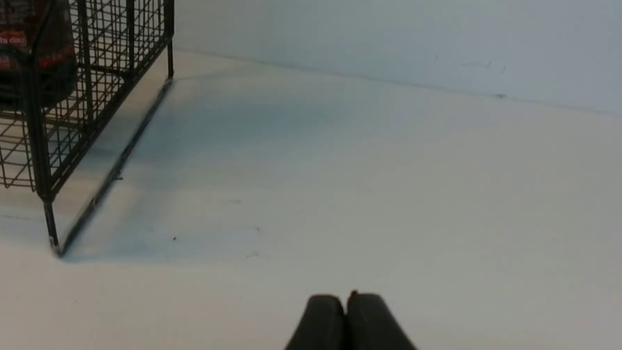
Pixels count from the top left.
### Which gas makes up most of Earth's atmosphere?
Nitrogen

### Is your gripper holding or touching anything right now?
No, nothing visible

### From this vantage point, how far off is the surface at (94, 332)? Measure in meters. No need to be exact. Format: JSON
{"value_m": 0.32}

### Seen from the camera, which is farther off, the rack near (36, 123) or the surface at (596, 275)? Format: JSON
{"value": "surface at (596, 275)"}

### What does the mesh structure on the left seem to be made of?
Black metal wire

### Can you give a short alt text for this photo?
Black wire rack on a pale surface

